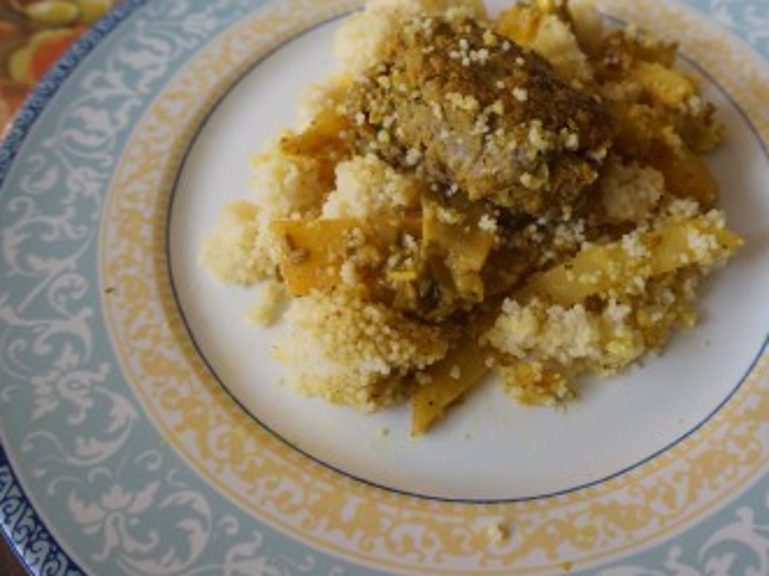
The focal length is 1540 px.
- How wide is the browned meatball at pixel (x=482, y=119) where the fingers would close on it, in centimetres? Leave out the unit.
= 4.1
